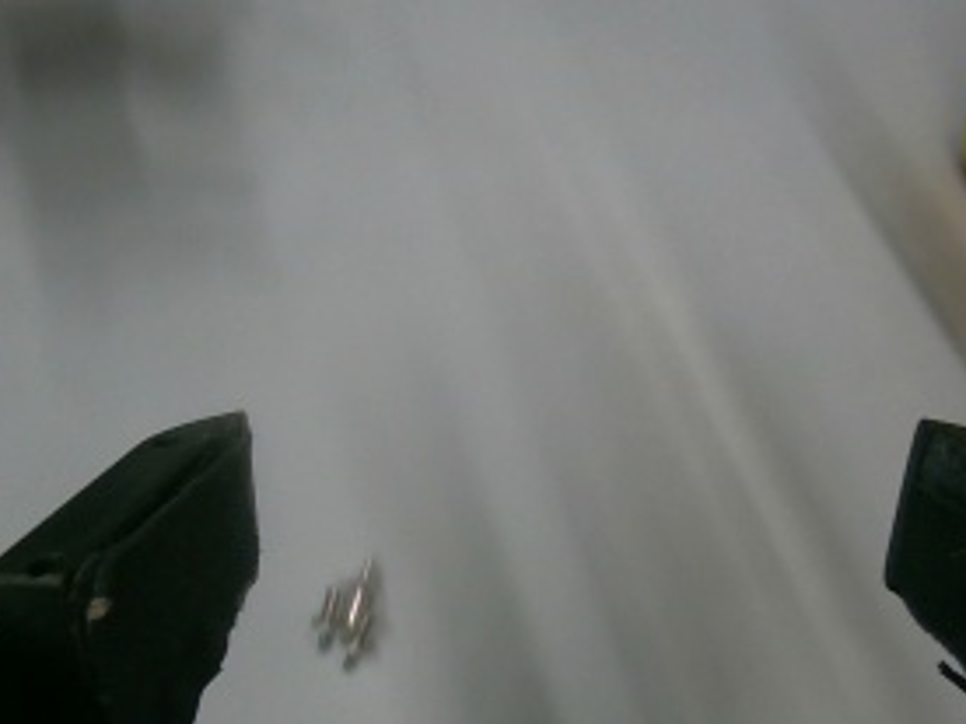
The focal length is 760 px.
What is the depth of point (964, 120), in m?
0.30
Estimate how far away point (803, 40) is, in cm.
31.1
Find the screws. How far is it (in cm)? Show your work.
Pixel: (351, 613)
Endpoints: (318, 609), (377, 618)
Size in pixels = sqrt((377 - 318)**2 + (618 - 609)**2) = 60 px
True size ~ 1.6 cm
Distance from the camera = focal length * true size / size in pixels = 760 * 1.6 / 60 = 20.3 cm
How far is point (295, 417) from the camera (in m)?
0.23
